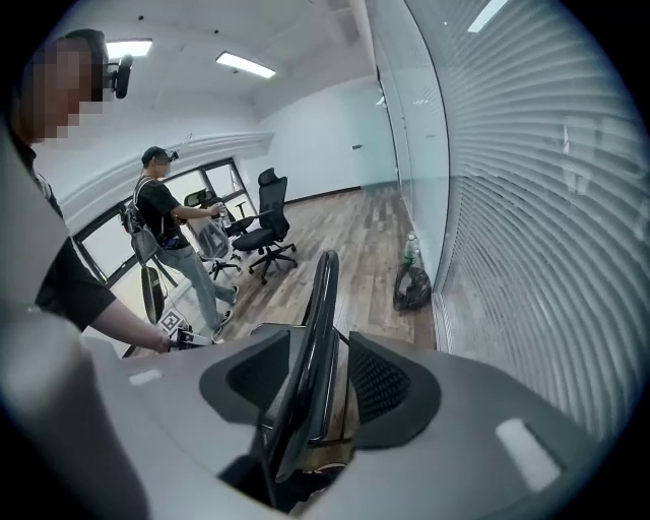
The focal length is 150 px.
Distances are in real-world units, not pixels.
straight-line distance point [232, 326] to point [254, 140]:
463 centimeters.
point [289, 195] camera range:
456 centimeters.
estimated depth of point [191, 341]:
34 centimeters.
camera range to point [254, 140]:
346 centimeters.
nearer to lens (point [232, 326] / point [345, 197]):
Point [232, 326].
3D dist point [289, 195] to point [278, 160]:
109 centimeters.
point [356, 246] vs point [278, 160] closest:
Point [356, 246].
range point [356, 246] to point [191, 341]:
167 centimeters.
